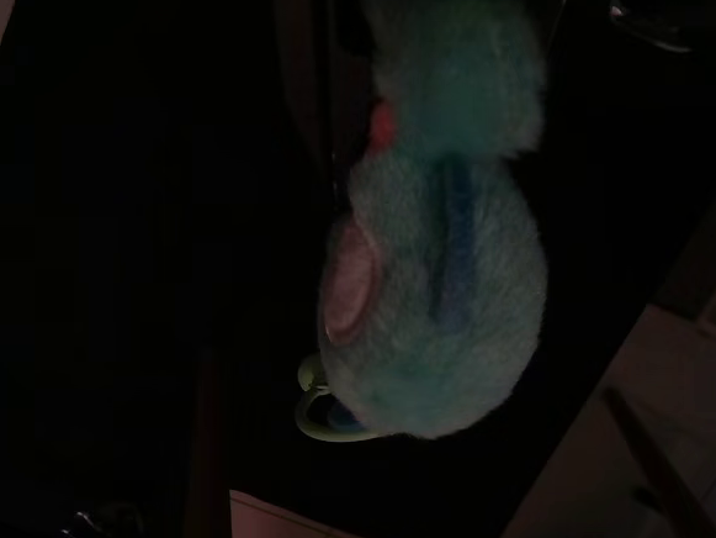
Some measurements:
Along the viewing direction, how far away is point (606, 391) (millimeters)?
Point (606, 391) sits about 872 millimeters away.
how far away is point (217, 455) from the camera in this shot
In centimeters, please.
Point (217, 455) sits about 54.7 centimeters away.
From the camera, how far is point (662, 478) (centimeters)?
It's about 63.8 centimeters away.
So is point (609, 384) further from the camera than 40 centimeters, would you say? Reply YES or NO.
YES.
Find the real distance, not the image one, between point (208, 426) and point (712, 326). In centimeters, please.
They're about 85.0 centimeters apart.
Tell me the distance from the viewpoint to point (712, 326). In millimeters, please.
The depth is 860 millimeters.
